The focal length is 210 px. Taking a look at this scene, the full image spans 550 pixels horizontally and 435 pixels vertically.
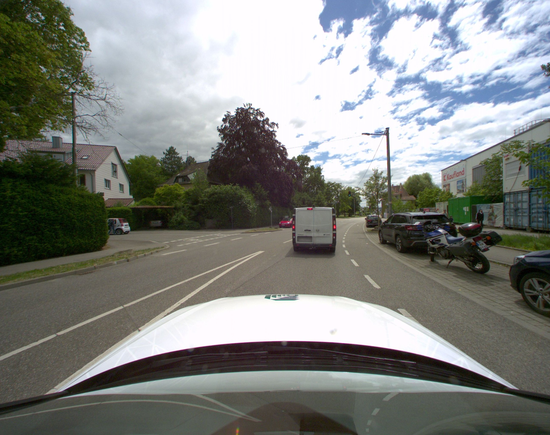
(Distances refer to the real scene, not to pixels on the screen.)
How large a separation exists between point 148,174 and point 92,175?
79.6ft

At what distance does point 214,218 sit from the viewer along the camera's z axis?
84.2 ft

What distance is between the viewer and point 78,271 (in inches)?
254

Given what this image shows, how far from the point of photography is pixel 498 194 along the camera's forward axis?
63.8 feet

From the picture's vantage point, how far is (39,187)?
349 inches

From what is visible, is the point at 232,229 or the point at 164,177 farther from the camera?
the point at 164,177

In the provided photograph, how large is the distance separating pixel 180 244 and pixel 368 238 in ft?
40.5

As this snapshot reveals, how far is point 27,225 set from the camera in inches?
324

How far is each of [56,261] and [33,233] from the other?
141 cm

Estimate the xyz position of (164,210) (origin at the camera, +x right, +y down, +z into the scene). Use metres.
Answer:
(-15.78, -0.75, 28.49)

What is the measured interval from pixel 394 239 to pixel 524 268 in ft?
19.0

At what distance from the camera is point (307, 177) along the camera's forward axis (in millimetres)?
65049

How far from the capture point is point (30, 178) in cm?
894

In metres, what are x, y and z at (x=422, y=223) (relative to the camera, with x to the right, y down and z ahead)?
(4.55, 0.21, 6.54)

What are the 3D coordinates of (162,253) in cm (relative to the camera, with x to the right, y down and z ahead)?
(-556, 177, 984)

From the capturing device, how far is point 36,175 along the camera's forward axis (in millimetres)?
8919

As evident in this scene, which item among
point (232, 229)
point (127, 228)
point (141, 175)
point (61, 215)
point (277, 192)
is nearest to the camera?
point (61, 215)

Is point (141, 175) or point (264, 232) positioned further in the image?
point (141, 175)

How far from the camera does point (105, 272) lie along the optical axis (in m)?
6.38

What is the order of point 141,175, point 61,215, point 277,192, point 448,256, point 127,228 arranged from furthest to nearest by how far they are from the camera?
point 141,175
point 277,192
point 127,228
point 61,215
point 448,256

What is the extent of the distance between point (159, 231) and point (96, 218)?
499 inches

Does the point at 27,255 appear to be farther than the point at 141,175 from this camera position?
No

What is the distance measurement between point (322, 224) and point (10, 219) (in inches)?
471
